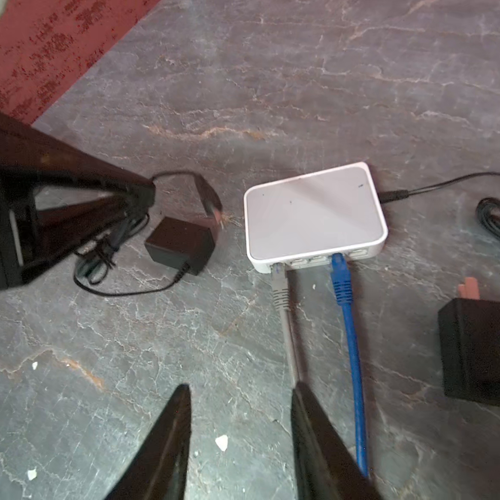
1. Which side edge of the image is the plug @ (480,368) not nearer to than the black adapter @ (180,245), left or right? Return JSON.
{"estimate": "left"}
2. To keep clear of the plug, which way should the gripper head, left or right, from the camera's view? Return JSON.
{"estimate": "left"}
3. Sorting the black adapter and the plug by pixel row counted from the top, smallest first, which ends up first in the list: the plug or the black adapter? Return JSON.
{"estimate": "the black adapter"}
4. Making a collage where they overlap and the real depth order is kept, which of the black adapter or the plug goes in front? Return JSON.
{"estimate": "the plug"}
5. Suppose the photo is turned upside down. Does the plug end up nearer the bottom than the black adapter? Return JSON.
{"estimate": "no"}
